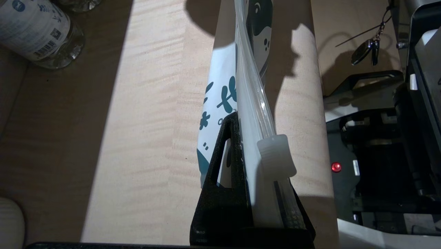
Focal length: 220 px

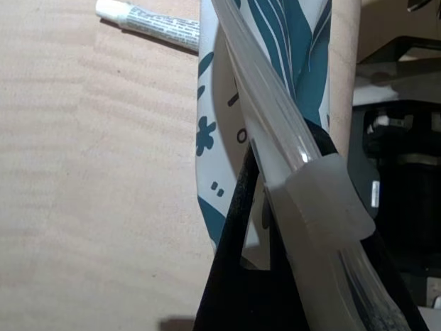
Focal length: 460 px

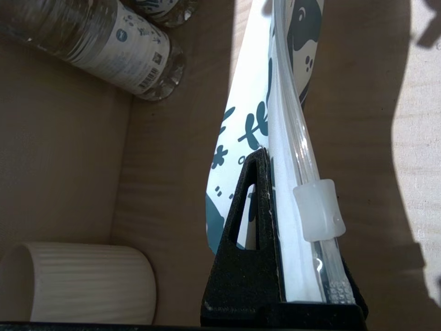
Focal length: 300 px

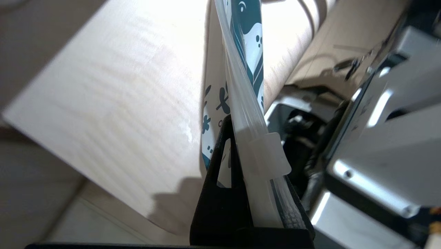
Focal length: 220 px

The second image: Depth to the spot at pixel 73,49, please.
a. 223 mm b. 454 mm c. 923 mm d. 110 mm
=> a.
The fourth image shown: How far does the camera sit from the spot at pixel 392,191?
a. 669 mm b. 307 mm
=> b.
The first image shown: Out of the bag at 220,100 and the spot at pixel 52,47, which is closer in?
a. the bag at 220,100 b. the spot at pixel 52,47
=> a.
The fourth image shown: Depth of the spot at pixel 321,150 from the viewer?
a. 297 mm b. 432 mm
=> b.
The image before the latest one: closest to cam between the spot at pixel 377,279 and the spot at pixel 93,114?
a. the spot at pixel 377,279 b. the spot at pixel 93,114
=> a.
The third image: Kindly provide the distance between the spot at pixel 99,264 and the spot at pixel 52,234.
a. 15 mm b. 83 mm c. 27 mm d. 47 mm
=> b.
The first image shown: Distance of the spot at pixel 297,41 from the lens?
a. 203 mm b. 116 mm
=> a.
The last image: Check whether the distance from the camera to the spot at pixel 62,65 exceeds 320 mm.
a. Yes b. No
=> b.
